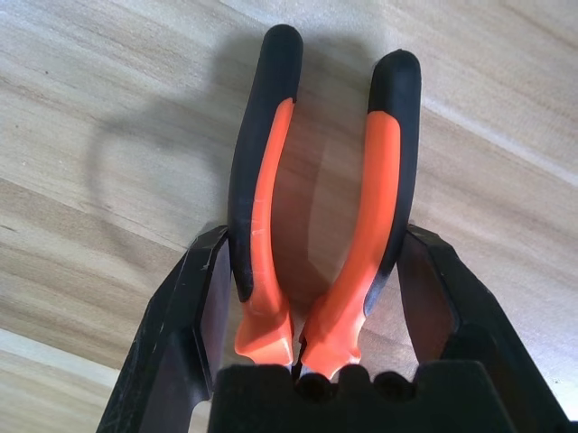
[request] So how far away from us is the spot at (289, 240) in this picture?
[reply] I'd say 0.126 meters.
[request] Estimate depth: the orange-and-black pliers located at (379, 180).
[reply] It's about 0.105 meters away.
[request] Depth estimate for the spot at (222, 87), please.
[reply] 0.112 meters, roughly.
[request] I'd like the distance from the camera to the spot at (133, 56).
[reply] It's 0.109 meters away.
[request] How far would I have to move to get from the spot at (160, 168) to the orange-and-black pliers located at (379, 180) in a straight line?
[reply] That's roughly 0.070 meters.
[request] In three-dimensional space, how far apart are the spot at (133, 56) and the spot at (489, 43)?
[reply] approx 0.109 meters
